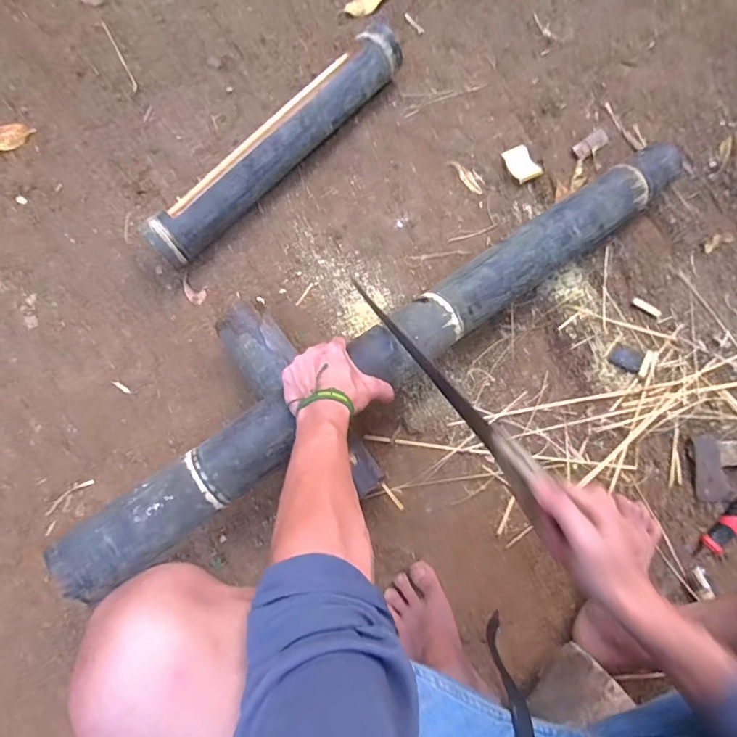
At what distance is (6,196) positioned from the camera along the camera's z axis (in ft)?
2.573

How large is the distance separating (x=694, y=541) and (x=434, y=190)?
0.647m

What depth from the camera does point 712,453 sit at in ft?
2.194

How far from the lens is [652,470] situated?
0.680m

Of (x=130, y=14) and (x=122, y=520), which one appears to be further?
(x=130, y=14)

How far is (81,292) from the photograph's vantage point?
75.2cm

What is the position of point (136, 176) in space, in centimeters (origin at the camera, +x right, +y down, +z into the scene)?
(-39.2, -32.3, 79.4)

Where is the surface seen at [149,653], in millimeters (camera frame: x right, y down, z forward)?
(-133, 173, 287)

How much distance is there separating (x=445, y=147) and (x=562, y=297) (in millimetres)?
316

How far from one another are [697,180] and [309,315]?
0.668m

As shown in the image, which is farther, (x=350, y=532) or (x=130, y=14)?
(x=130, y=14)

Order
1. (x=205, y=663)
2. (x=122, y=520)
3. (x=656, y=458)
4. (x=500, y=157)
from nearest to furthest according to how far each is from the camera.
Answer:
(x=205, y=663)
(x=122, y=520)
(x=656, y=458)
(x=500, y=157)

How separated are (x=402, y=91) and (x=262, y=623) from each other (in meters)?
0.825

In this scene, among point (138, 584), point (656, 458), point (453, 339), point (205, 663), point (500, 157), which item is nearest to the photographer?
point (205, 663)

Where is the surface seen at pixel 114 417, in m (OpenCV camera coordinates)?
(-0.385, 0.074, 0.715)

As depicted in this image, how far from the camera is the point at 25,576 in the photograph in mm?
673

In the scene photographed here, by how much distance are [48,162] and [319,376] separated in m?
0.665

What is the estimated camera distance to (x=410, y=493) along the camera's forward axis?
2.252ft

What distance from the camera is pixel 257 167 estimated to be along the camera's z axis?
2.328ft

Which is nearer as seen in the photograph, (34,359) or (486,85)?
(34,359)

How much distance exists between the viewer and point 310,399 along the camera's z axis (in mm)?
506

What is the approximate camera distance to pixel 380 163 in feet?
2.580

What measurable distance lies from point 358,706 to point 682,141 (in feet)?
3.094
